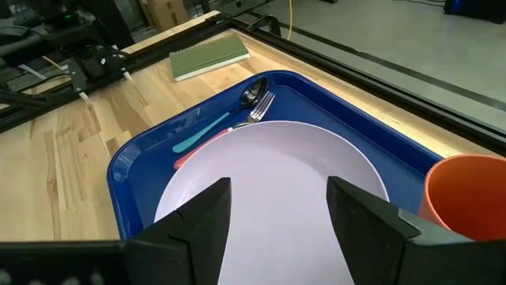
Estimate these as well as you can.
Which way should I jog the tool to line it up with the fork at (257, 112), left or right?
Left
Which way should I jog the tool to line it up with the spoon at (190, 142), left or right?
Left
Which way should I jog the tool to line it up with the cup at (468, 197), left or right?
Right
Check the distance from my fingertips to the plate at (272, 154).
Approx. 25.4 cm
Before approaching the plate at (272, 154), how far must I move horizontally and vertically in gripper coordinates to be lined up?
Right: 0.8 cm; down: 8.7 cm
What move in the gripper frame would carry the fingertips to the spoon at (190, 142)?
Left: 12.2 cm; down: 8.9 cm; forward: 29.5 cm
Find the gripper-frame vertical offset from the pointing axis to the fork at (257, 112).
Down: 4.9 cm
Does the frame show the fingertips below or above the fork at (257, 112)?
Below
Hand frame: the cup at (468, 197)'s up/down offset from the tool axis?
Down: 6.1 cm
